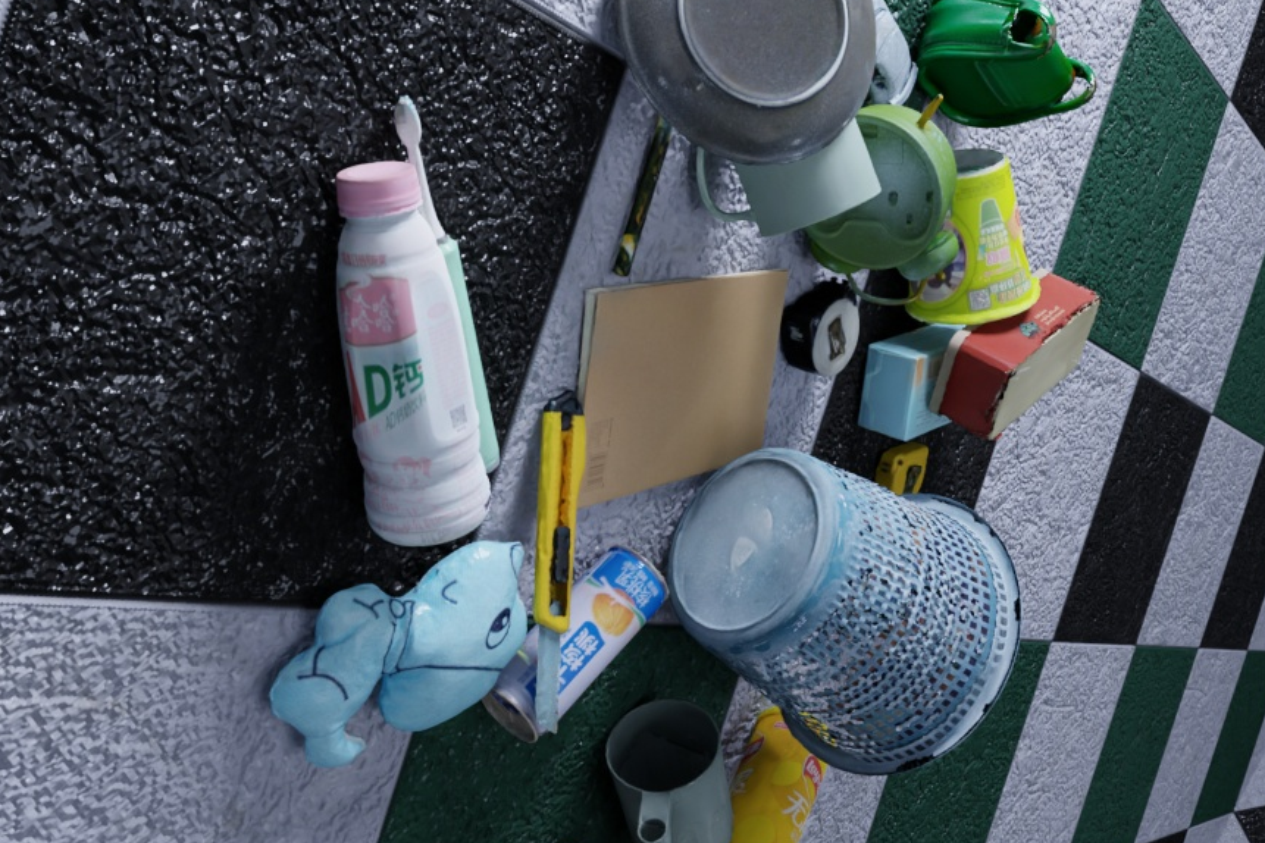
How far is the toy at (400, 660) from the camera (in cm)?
77.7
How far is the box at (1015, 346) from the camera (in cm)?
114.4
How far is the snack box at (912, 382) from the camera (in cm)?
118.6
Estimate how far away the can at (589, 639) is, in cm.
88.3
